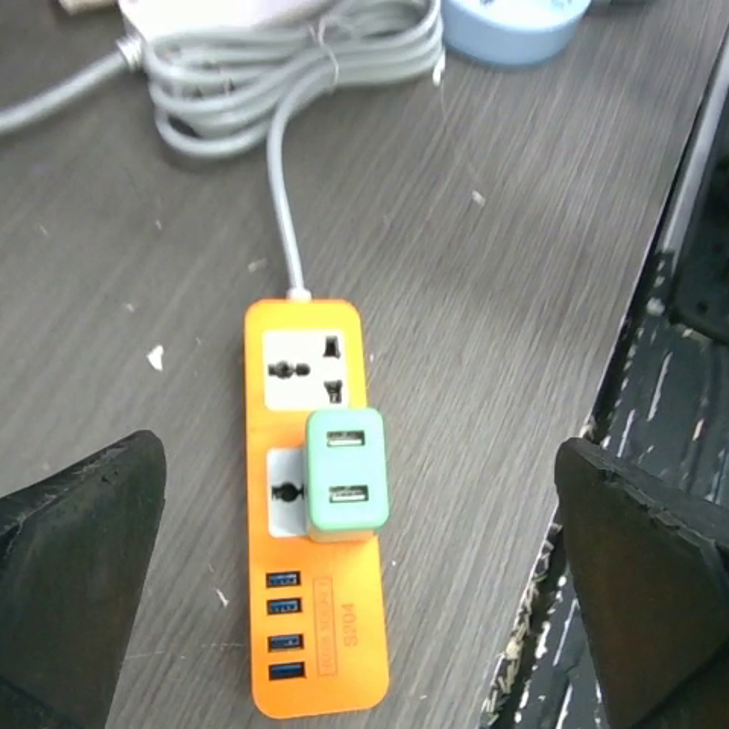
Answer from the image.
After a quarter turn clockwise of the image, which of the orange socket strip at pixel x=318, y=615 or the plug at pixel x=348, y=501 lies closer to the right edge? -> the plug
Suppose the image is mirrored top-to-bottom; is the orange socket strip at pixel x=318, y=615 then positioned higher in it than the plug at pixel x=348, y=501? -> yes
